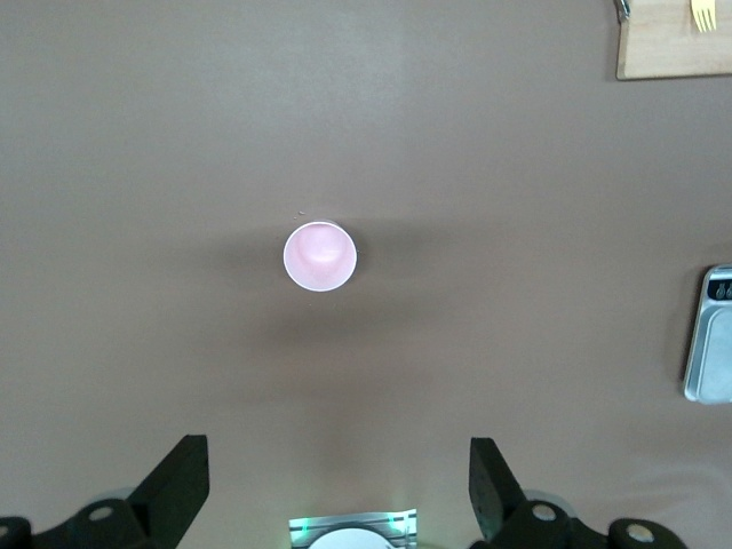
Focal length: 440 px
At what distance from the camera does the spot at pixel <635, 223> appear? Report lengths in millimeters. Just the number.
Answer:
568
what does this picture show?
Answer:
a view from a robot gripper with its two dark fingers open over a plain grey-brown surface, with a small round pink cup near the middle, part of a wooden board with a fork at the top right, and a silver device with a dark display at the right edge.
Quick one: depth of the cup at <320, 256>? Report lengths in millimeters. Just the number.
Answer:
536
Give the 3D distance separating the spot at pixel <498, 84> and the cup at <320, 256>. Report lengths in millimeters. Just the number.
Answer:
286
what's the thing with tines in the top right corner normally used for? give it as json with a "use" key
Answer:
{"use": "picking up and eating food"}
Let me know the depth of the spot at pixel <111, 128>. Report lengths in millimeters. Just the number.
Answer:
487
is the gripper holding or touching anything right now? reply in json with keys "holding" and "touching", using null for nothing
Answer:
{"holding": null, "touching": null}
